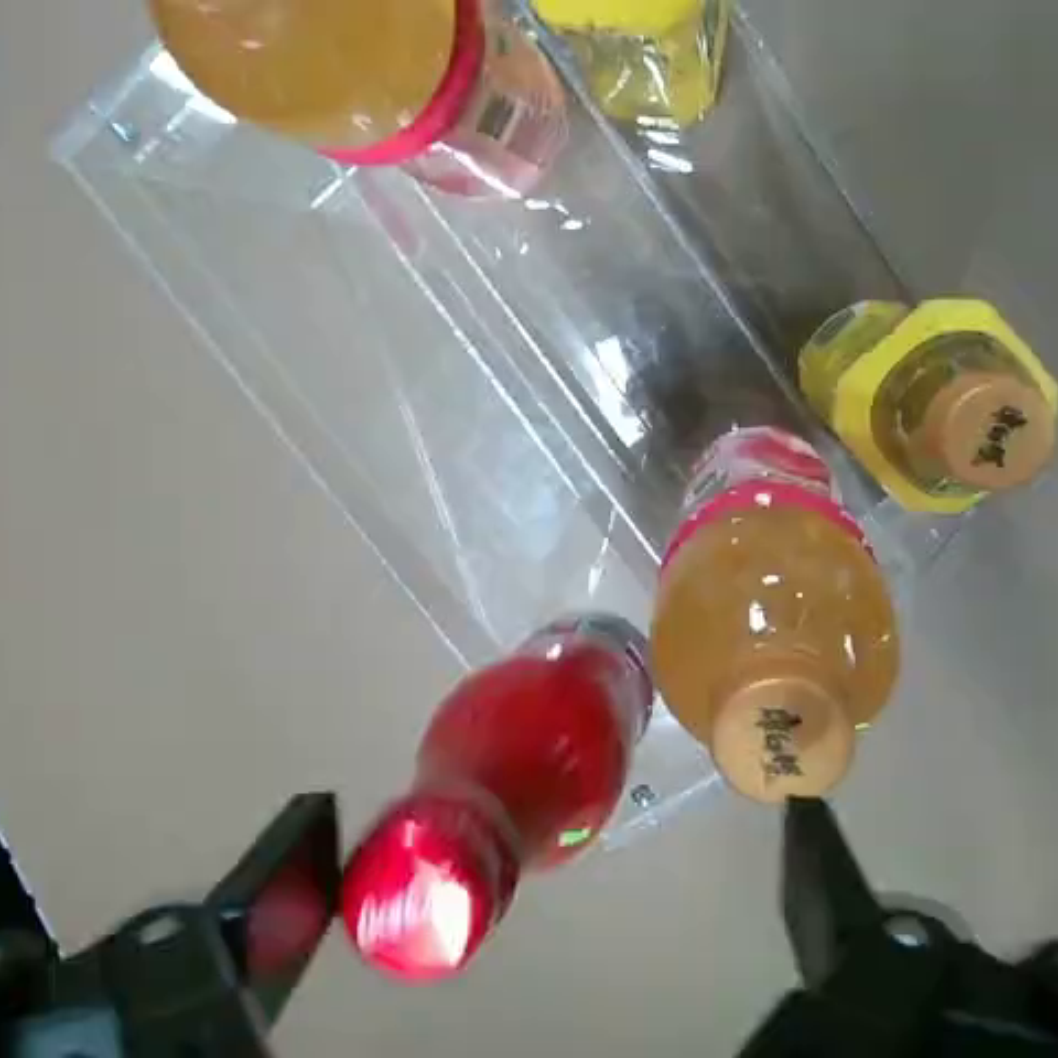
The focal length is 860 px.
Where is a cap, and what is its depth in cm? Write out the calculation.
Location: (435, 871)
Opposite edges: (372, 961), (480, 811)
Apparent size = √((480 − 372)² + (961 − 811)²) = 185 px
Actual size ≈ 2.7 cm
Depth = focal length × actual size / apparent size = 860 × 2.7 / 185 = 12.6 cm
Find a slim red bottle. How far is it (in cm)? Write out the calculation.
Location: (527, 743)
Opposite edges: (422, 748), (588, 844)
Apparent size = √((588 − 422)² + (844 − 748)²) = 192 px
Actual size ≈ 3.9 cm
Depth = focal length × actual size / apparent size = 860 × 3.9 / 192 = 17.5 cm
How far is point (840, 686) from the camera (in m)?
0.18
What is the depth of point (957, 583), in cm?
45.4
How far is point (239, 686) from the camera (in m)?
0.54
